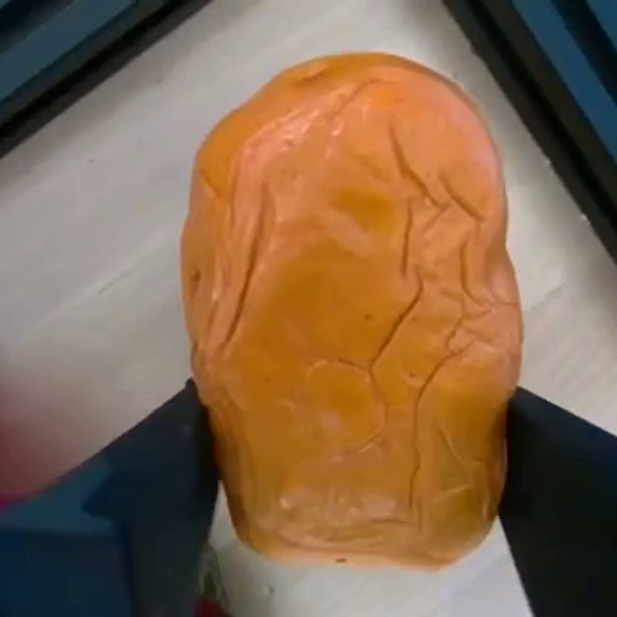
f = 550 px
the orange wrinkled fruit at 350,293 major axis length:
7.7 centimetres
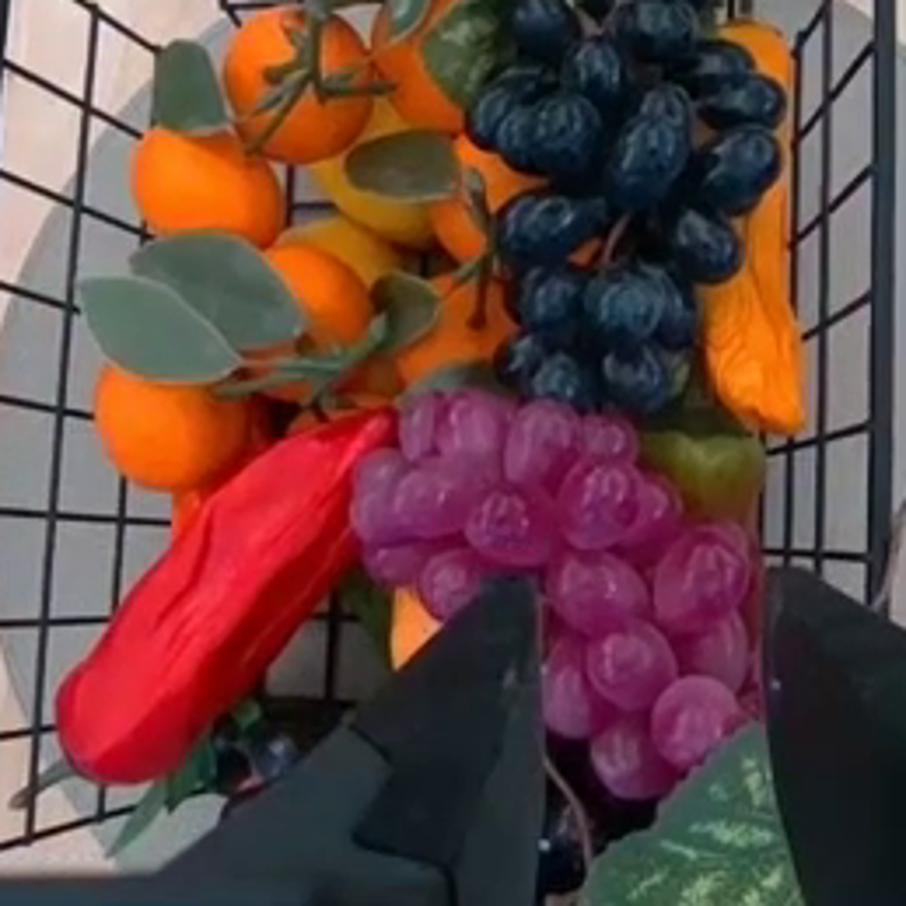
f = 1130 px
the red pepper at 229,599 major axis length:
12.0 centimetres
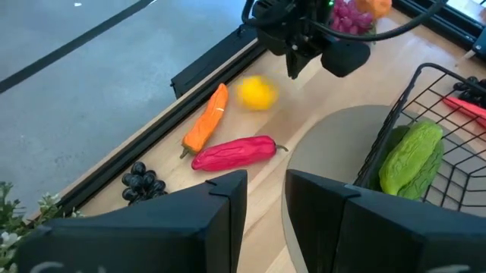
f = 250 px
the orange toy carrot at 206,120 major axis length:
12.9 centimetres
